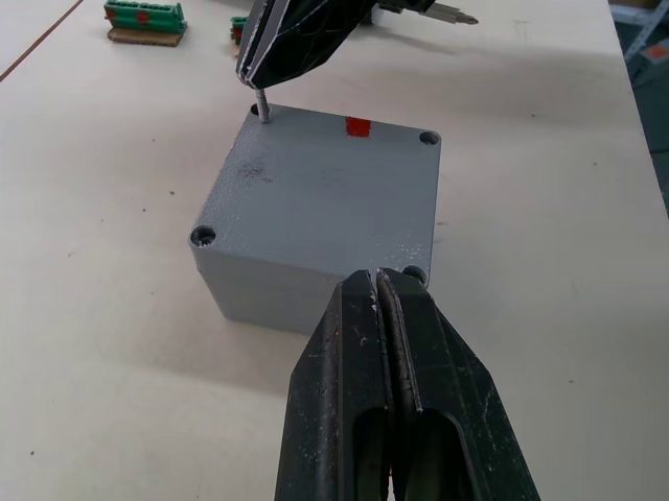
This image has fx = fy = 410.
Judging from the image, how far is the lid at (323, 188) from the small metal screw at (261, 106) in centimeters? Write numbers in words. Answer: four centimetres
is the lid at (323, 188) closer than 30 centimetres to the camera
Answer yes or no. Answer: yes
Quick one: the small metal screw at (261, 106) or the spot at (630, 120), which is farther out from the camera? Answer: the spot at (630, 120)
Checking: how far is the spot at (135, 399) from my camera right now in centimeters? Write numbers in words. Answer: fifteen centimetres
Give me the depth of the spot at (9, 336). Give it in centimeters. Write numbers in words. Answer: sixteen centimetres
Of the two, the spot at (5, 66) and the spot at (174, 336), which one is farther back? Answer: the spot at (5, 66)
